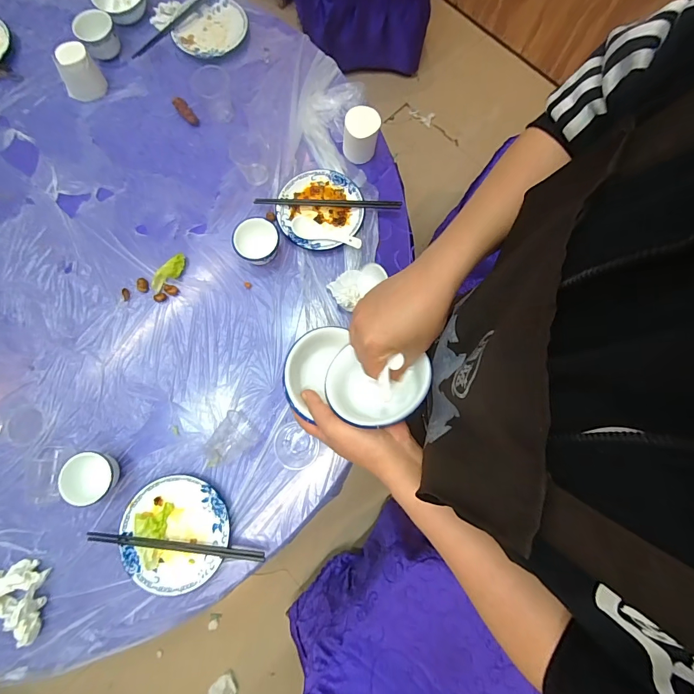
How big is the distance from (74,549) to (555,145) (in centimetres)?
78.1

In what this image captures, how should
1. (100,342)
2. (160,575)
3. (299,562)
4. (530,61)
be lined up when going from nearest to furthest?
(160,575) → (100,342) → (299,562) → (530,61)

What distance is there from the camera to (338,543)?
1.313 m

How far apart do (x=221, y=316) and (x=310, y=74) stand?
1.685ft

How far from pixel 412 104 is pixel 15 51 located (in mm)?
1296

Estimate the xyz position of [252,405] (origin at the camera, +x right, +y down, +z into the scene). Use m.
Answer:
(-0.157, 0.093, 0.608)

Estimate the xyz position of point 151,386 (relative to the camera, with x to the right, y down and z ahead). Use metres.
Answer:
(-0.324, 0.063, 0.599)

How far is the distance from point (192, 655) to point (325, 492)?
1.082 m

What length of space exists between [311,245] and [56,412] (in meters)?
0.501

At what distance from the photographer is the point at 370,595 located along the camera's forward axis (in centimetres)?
91.0

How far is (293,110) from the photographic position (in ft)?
2.274

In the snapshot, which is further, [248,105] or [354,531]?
[354,531]

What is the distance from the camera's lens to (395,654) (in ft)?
2.923

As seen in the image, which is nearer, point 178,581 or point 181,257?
point 178,581

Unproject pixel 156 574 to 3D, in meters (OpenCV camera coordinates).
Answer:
(-0.278, 0.328, 0.544)

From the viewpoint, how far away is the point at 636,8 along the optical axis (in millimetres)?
1142

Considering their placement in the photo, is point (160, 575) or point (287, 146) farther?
point (287, 146)

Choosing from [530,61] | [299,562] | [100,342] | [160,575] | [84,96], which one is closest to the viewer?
[160,575]

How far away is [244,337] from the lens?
62.7 centimetres

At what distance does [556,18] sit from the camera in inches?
53.96

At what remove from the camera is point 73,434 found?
1.879 ft

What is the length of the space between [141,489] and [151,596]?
0.151 metres

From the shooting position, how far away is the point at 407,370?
382 mm
